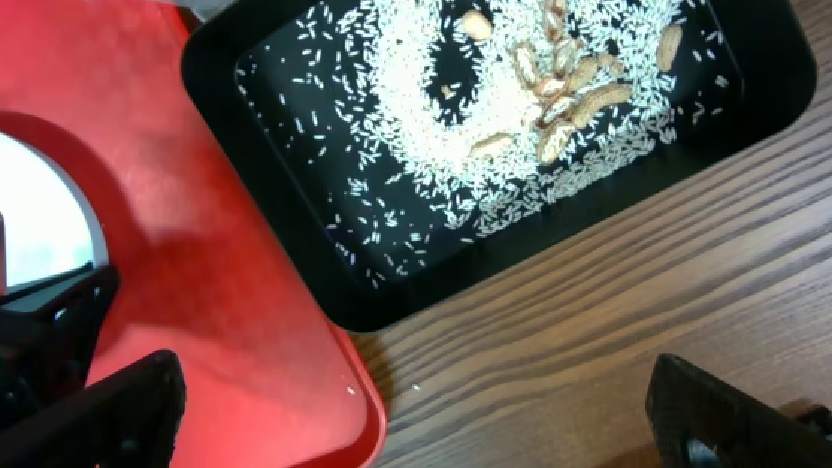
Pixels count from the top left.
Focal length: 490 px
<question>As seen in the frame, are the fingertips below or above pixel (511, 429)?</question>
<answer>above</answer>
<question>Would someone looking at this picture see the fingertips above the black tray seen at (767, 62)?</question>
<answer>no</answer>
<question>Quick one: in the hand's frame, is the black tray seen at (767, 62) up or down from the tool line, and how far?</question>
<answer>3.4 cm up</answer>
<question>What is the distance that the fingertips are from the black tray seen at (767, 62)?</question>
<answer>25.0 cm</answer>
